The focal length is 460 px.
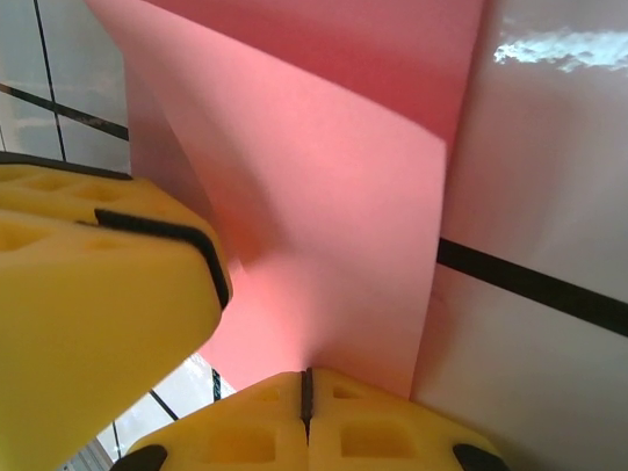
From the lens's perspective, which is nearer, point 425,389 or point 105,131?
point 425,389

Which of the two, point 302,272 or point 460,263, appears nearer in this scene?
point 460,263

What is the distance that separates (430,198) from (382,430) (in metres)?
0.037

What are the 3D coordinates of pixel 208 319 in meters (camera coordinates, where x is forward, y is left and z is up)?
(0.071, 0.016, -0.013)

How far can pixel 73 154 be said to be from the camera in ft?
0.542

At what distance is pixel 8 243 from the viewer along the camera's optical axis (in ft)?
0.222

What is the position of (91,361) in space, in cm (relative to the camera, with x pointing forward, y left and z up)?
(6.0, 2.9, -1.7)

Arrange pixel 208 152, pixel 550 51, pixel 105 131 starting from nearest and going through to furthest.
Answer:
1. pixel 550 51
2. pixel 208 152
3. pixel 105 131

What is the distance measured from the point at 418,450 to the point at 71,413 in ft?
0.154

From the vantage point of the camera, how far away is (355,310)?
0.079 meters

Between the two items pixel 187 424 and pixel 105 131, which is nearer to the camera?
pixel 187 424

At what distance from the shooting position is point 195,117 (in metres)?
0.094

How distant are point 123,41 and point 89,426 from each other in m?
0.083

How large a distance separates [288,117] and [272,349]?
5.3cm

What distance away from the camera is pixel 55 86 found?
0.523 feet

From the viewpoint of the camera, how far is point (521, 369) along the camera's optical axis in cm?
6.2

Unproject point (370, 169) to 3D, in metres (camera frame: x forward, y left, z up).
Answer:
(0.067, -0.008, 0.010)

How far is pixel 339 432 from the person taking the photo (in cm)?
6.9

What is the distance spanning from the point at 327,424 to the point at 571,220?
0.044 metres

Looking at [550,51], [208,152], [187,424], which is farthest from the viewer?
[208,152]

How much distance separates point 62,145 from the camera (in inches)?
6.80

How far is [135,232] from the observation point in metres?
0.074
